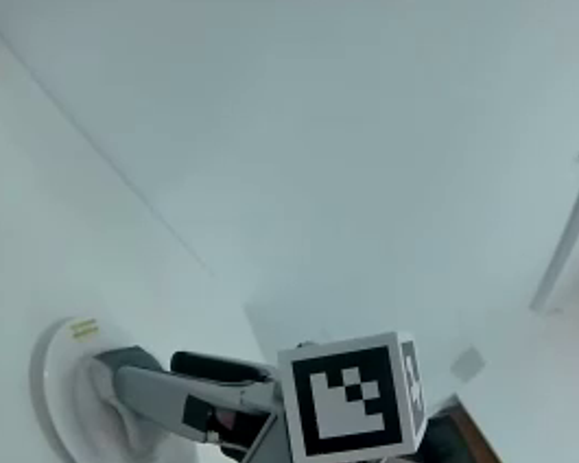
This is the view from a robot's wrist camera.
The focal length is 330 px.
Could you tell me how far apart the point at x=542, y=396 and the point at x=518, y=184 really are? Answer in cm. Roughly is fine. 160 centimetres.
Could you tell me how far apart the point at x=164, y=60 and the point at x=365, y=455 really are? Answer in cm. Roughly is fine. 56 centimetres.
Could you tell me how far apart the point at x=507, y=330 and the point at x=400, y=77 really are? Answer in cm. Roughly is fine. 208 centimetres.
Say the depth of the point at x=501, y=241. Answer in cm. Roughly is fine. 118 centimetres.
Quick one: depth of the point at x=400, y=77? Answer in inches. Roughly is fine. 25 inches.
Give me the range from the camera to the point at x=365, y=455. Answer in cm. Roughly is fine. 14 centimetres.
